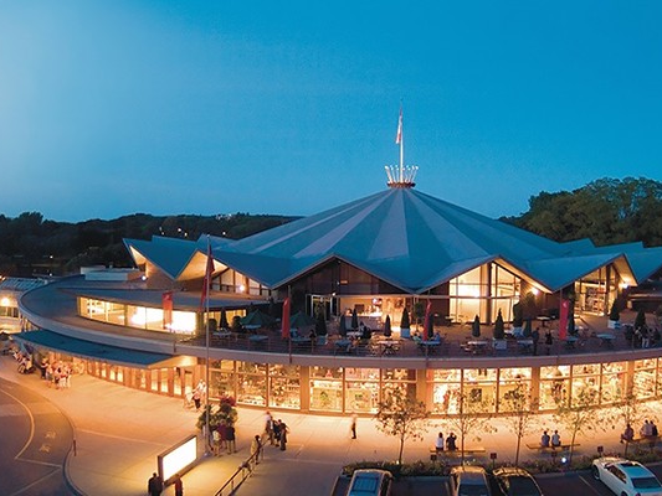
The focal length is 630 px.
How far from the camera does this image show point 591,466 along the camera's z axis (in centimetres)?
2272

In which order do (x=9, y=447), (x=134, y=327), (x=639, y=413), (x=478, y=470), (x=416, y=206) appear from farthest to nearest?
1. (x=416, y=206)
2. (x=134, y=327)
3. (x=639, y=413)
4. (x=9, y=447)
5. (x=478, y=470)

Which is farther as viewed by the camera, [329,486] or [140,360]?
[140,360]

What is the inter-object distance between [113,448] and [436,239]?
24306mm

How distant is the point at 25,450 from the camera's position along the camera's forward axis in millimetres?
24495

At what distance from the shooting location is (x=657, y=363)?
32.1 m

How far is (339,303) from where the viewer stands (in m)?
38.4

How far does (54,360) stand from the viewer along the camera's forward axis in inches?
1474

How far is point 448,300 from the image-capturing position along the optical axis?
3762 centimetres

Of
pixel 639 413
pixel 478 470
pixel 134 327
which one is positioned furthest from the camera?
pixel 134 327

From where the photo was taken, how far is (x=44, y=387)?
3465 centimetres

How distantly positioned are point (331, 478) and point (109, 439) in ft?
31.9

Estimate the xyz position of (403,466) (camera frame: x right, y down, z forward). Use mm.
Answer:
(2521, 7683, 22287)

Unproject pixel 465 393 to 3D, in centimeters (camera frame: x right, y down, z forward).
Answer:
(611, 665, 2906)

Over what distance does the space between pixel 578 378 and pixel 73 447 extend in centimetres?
2247

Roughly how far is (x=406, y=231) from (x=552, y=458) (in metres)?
20.2

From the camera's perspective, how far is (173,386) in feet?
105

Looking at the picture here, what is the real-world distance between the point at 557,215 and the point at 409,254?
39857 mm

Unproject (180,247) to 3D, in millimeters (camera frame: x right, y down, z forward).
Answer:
(-11861, -47, 49755)

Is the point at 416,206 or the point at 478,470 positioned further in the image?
the point at 416,206

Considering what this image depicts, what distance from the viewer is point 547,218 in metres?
71.9

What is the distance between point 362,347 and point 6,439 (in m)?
15.6

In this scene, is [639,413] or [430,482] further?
[639,413]
